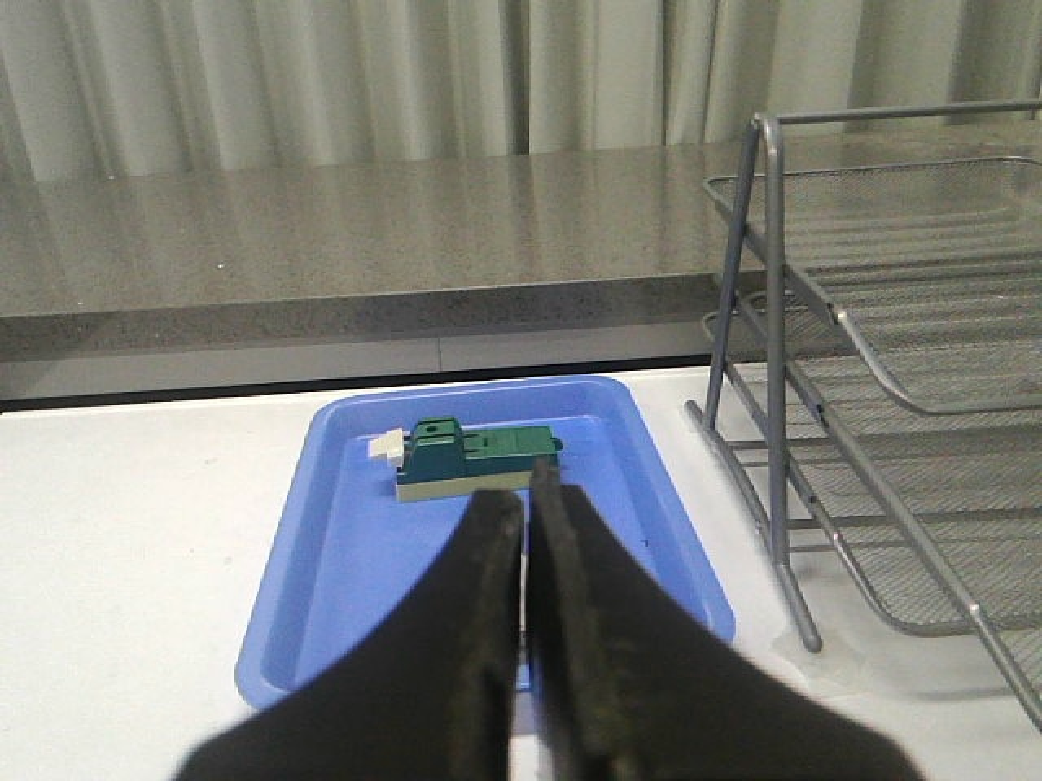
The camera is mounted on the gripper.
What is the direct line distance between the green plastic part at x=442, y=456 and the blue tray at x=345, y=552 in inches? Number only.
3.6
